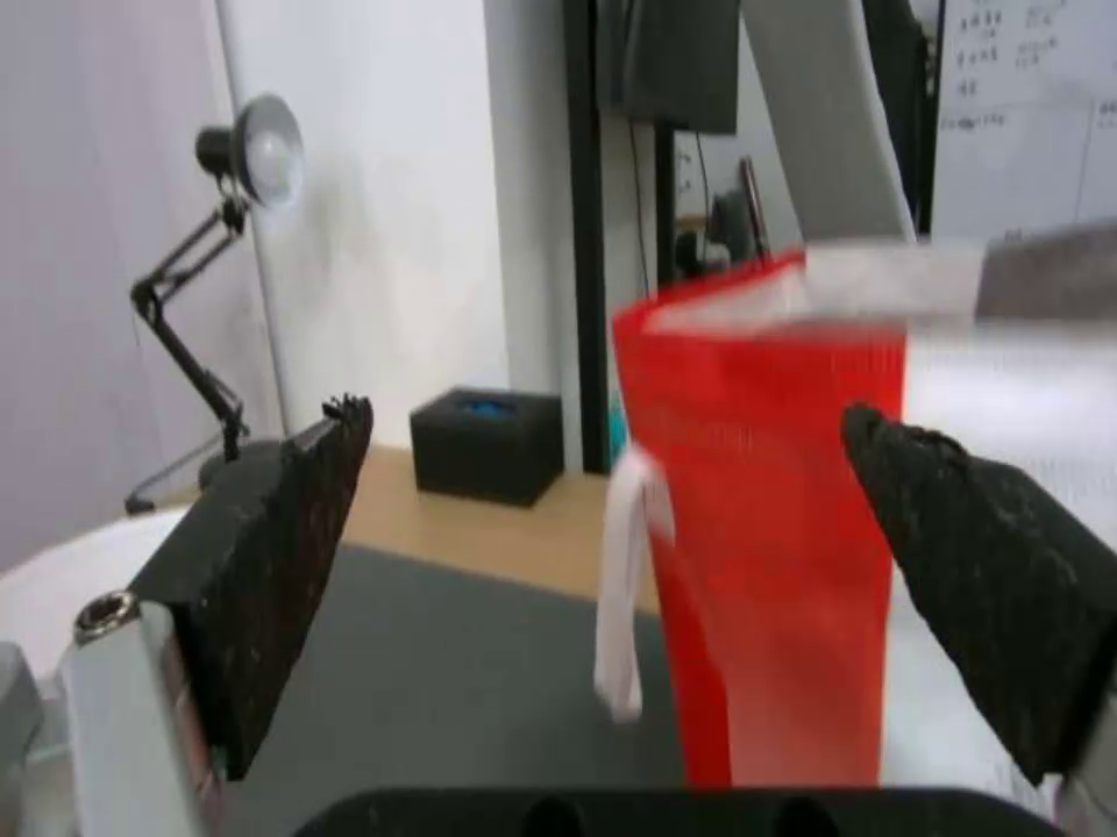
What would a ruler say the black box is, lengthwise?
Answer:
22.6 centimetres
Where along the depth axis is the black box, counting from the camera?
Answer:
80.0 centimetres
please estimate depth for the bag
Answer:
16.3 centimetres
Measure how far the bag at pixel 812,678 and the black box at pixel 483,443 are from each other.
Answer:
66.3 centimetres
